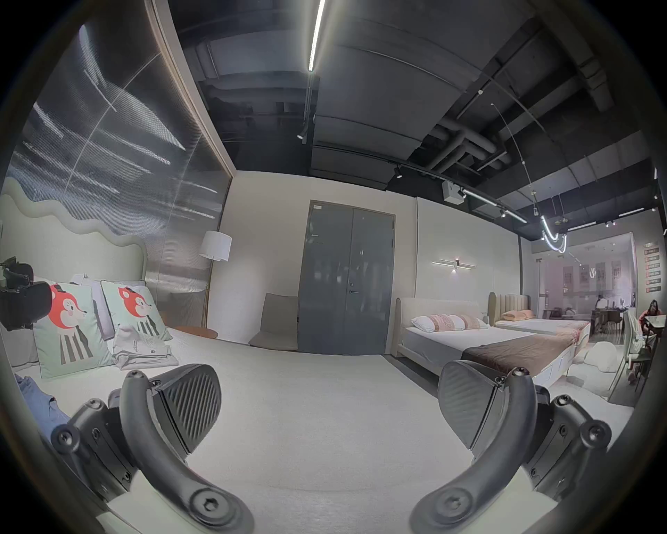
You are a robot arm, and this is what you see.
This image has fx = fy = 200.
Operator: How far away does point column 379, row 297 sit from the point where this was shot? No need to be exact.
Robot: 300 centimetres
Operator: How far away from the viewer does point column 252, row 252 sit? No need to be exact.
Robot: 274 centimetres
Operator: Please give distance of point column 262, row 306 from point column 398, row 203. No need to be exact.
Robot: 279 centimetres
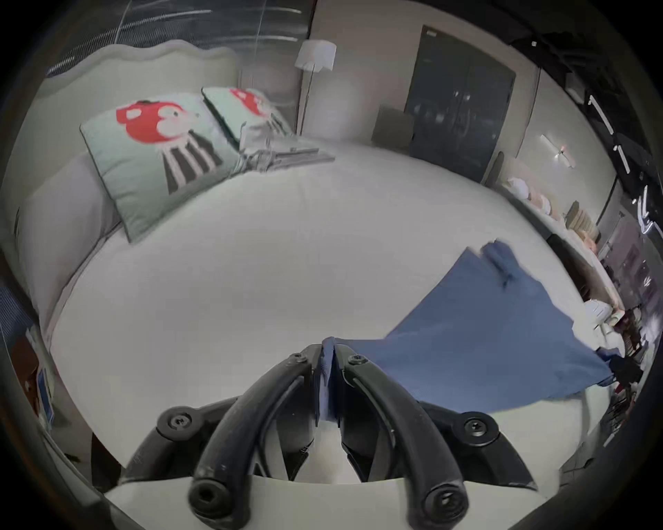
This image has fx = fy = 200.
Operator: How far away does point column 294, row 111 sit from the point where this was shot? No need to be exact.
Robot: 190 centimetres
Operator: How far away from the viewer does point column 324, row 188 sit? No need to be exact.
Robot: 48 centimetres
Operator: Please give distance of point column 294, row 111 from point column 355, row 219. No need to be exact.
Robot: 239 centimetres
